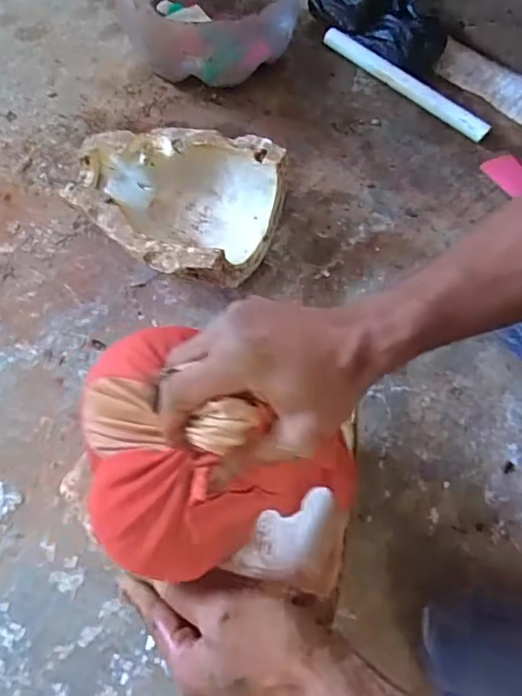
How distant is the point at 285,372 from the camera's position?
32.9 centimetres

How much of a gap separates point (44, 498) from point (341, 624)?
0.927 feet

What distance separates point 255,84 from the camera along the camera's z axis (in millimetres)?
683

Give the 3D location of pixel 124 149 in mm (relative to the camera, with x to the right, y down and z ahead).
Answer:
(-161, -232, 592)

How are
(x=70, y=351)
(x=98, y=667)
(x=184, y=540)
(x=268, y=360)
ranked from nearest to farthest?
(x=268, y=360) < (x=184, y=540) < (x=98, y=667) < (x=70, y=351)

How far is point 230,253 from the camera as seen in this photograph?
60.4 cm

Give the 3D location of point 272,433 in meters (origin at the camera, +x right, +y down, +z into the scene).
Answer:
(0.006, 0.046, 0.344)

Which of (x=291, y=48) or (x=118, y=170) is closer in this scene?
(x=118, y=170)

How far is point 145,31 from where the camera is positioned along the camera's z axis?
60.1 centimetres

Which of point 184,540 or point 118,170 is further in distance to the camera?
point 118,170

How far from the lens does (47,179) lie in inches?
25.21

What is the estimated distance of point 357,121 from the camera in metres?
0.683

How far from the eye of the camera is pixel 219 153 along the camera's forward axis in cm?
57.3

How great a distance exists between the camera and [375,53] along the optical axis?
696 millimetres

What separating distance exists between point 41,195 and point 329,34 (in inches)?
18.41

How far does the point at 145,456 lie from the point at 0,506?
247 millimetres

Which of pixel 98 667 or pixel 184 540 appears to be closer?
pixel 184 540

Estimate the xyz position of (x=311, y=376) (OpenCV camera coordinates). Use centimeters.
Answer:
(2.9, 1.3, 33.5)

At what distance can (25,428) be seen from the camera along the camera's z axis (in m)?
0.555

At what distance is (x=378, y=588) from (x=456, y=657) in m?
0.077

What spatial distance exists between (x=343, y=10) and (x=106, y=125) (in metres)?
0.379

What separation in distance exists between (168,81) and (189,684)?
25.23 inches

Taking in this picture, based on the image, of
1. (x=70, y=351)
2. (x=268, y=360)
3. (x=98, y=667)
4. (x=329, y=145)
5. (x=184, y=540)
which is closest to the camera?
(x=268, y=360)
